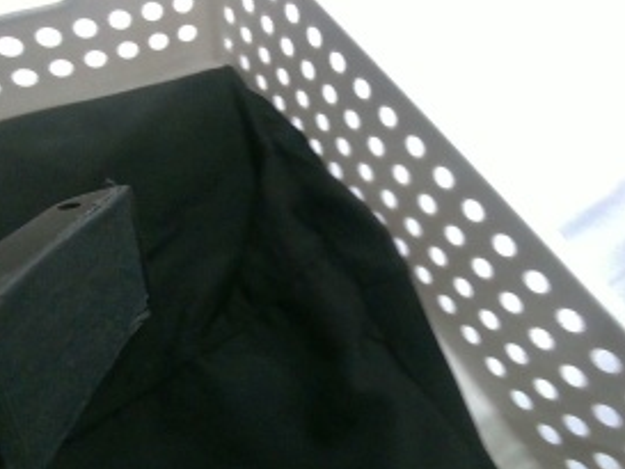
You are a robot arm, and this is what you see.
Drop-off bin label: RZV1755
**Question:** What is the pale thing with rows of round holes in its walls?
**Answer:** It's a plastic basket, like a laundry basket.

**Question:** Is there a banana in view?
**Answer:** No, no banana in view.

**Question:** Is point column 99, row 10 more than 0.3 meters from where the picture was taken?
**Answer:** no

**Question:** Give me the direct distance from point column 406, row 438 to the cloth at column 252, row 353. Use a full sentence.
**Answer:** The vector from point column 406, row 438 to the cloth at column 252, row 353 has a length of 0.06 meters.

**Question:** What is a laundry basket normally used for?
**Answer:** It's used for holding and carrying clothes or linens.

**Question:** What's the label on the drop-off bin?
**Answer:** RZV1755

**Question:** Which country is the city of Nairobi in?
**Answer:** Nairobi is in Kenya.

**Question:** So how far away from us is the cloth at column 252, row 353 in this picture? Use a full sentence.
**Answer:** From the viewpoint of this photo, the cloth at column 252, row 353 is 0.18 meters away.

